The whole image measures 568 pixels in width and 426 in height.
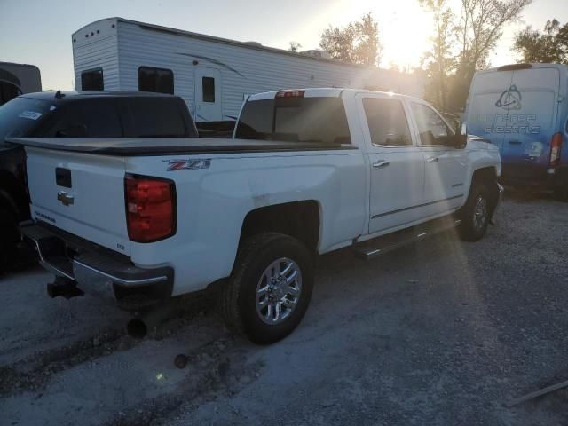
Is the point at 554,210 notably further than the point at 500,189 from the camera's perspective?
Yes

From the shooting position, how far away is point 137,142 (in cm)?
300

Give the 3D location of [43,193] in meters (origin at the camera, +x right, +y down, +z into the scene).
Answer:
(-1.86, -0.15, 3.45)

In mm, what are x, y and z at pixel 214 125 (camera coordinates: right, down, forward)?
(-1742, -2186, 11148)

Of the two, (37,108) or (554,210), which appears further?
(554,210)

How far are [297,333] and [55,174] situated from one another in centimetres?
219

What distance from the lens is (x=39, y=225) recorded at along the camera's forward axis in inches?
141

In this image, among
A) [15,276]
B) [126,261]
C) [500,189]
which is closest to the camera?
[126,261]

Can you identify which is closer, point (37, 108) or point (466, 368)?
point (466, 368)

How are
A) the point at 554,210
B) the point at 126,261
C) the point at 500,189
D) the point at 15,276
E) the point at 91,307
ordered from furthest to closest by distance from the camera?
the point at 554,210, the point at 500,189, the point at 15,276, the point at 91,307, the point at 126,261

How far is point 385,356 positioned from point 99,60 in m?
9.34

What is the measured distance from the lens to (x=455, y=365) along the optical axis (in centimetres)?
317

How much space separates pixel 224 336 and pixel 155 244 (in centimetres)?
129

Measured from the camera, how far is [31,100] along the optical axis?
5242mm

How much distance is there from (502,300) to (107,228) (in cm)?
364

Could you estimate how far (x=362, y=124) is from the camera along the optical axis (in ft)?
13.6

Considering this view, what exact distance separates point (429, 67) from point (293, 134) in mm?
30538

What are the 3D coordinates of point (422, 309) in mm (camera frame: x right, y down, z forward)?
(1279, 887, 4105)

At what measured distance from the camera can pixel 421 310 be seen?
4.08 meters

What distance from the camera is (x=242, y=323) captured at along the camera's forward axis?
3.12m

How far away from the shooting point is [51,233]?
10.9 feet

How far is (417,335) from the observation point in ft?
11.8

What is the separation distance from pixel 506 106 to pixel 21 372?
31.8 feet
